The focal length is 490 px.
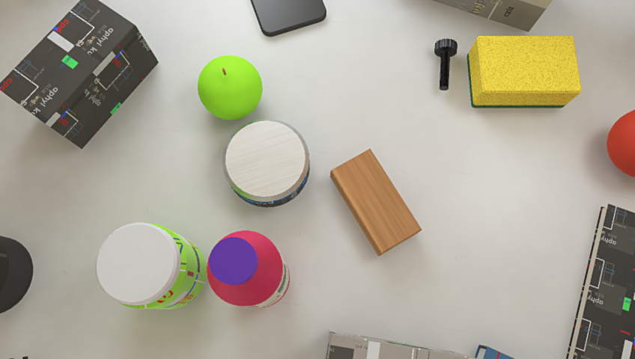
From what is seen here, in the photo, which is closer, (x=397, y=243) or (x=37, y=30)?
(x=397, y=243)

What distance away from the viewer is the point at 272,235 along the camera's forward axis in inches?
19.25

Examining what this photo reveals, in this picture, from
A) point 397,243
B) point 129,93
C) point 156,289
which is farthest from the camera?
point 129,93

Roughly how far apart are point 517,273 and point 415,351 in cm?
15.6

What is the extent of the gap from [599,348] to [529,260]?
96mm

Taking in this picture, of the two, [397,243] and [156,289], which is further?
[397,243]

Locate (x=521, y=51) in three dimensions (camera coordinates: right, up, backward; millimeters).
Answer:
(208, 130, -499)

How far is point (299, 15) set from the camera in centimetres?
54.5

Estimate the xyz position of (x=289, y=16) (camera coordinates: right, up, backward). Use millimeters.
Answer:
(-31, 182, -545)

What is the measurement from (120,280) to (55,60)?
0.226 meters

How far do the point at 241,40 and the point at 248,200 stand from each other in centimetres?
19.0

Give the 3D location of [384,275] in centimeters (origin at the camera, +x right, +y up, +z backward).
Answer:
(6.6, -9.4, -47.9)

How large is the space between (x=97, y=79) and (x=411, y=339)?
38.7 cm

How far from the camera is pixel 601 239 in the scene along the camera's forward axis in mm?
476

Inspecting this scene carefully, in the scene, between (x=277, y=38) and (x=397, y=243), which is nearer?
(x=397, y=243)

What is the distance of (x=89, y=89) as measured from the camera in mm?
466

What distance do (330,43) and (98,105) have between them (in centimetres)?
25.3

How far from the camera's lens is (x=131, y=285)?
375 millimetres

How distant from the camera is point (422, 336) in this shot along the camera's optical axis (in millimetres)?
464

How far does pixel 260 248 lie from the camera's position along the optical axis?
344 millimetres

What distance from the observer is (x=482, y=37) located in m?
0.503

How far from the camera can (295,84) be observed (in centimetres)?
53.2

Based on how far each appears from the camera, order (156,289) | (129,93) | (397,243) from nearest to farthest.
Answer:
(156,289)
(397,243)
(129,93)
